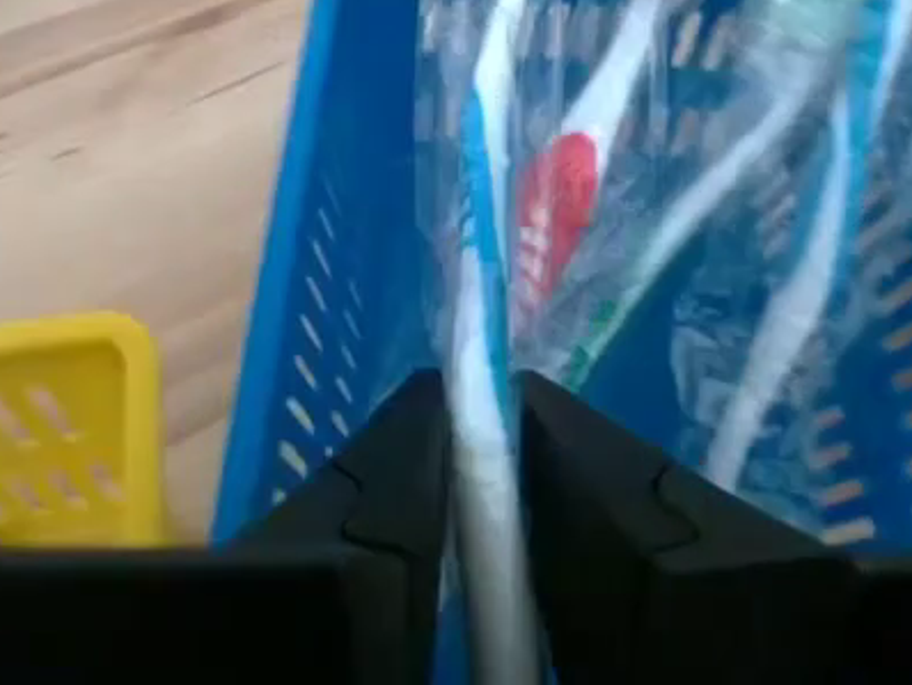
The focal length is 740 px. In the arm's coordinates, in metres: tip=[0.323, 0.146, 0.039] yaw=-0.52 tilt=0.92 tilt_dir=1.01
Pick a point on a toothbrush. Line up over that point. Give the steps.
Toothbrush: at (480, 356)
Spot straight below the gripper: (480, 409)
Offset right in the picture ≈ -0.002 m
Offset up in the picture ≈ -0.002 m
Picture right, in the arm's axes = (cos(yaw), sin(yaw)) = (cos(-0.52), sin(-0.52)) = (0.868, -0.497)
Picture up, in the arm's axes = (-sin(yaw), cos(yaw)) = (0.497, 0.868)
Move = offset right × picture right + offset up × picture up = -0.002 × (0.868, -0.497) + (-0.002) × (0.497, 0.868) = (-0.003, -0.001) m
Target = tip + move = (0.323, 0.146) + (-0.003, -0.001) = (0.320, 0.145) m
Distance to move = √((-0.003)² + (-0.001)²) = 0.003 m
Already lined up (within 0.02 m)? 0.003 < 0.02, so yes
